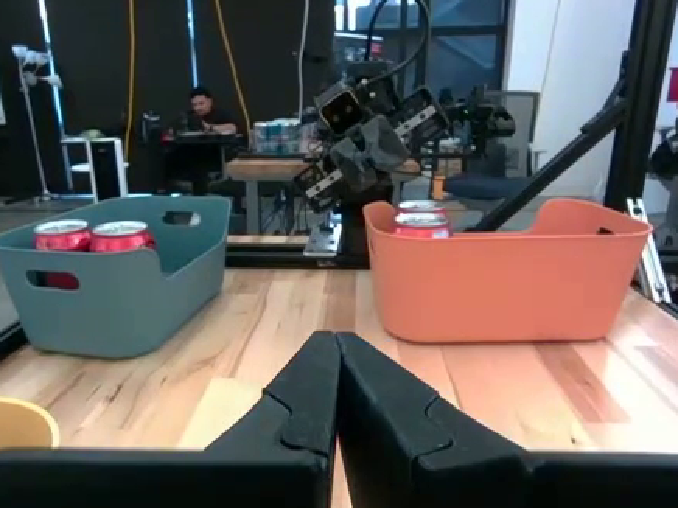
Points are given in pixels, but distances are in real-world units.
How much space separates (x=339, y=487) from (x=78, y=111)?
4.40 meters

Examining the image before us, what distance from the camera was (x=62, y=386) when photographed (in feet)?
1.45

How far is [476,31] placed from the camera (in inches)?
163.39

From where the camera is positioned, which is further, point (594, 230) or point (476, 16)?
point (476, 16)

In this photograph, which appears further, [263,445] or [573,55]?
[573,55]

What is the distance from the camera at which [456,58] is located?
421.9 centimetres

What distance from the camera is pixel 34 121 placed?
402.8cm

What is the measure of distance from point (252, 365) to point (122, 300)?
141mm

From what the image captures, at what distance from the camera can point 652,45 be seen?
690 mm

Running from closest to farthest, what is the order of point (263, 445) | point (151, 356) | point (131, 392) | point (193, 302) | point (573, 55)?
1. point (263, 445)
2. point (131, 392)
3. point (151, 356)
4. point (193, 302)
5. point (573, 55)

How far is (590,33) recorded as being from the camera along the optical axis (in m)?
3.90

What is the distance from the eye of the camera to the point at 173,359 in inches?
19.40

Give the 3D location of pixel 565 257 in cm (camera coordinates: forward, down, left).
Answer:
(50.8, 0.4, -21.6)

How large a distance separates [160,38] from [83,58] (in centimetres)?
69.0

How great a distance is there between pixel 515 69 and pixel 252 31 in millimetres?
2018

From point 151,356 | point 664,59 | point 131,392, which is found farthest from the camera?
point 664,59

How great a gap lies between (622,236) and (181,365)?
1.437ft

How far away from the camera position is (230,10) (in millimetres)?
3624

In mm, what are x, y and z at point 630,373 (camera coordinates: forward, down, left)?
(474, 108, -260)

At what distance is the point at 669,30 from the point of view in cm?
68.8

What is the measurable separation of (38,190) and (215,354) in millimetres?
4518

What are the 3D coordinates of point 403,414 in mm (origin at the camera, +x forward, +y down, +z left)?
(70, 22, -9)

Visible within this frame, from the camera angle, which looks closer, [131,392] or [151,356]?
[131,392]
